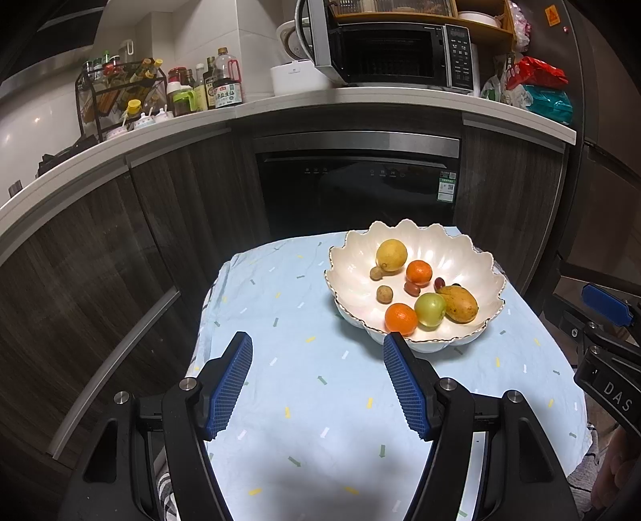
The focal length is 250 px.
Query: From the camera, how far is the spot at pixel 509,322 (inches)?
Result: Close to 11.8 in.
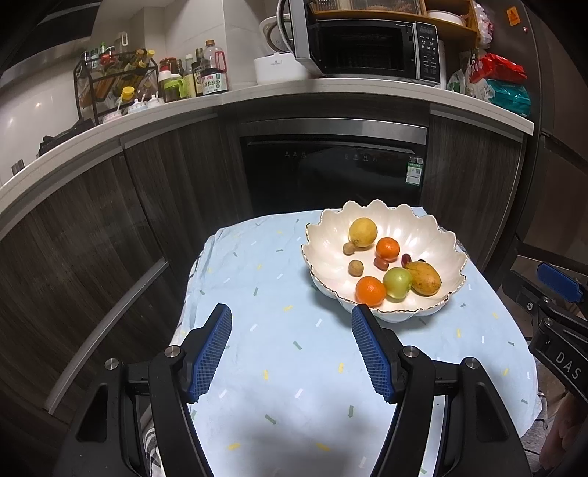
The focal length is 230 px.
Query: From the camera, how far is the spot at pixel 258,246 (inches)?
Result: Close to 18.2 in.
